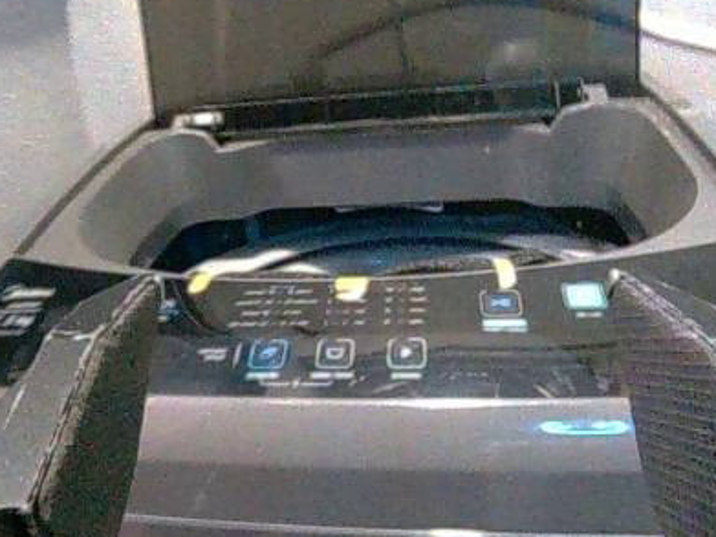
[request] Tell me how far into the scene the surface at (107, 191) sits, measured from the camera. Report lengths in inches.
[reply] 22.0 in
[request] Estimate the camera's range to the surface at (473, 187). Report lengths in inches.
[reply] 24.8 in
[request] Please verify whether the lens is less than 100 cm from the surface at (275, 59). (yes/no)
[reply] Yes
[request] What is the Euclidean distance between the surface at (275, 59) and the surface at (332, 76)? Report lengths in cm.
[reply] 5.2 cm
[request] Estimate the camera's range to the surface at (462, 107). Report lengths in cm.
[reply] 64.0 cm
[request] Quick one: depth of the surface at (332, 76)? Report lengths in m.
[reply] 0.645 m
